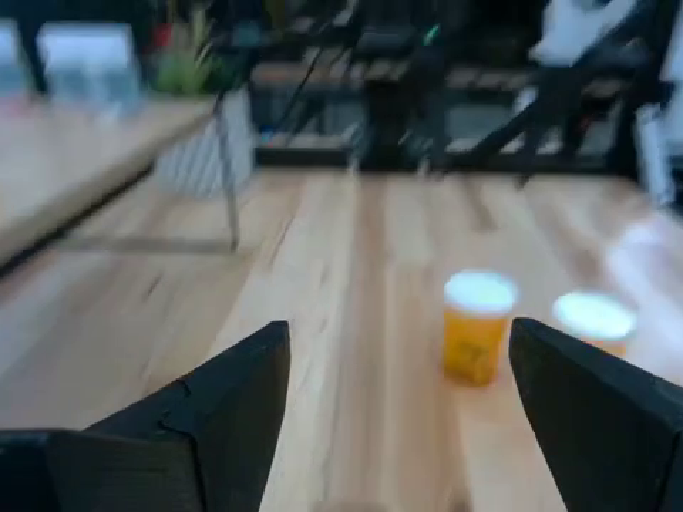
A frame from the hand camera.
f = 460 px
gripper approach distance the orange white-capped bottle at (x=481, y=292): 0.173 metres
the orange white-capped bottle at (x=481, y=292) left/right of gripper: right
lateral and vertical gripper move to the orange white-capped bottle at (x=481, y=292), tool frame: 0.068 metres to the right and 0.063 metres down
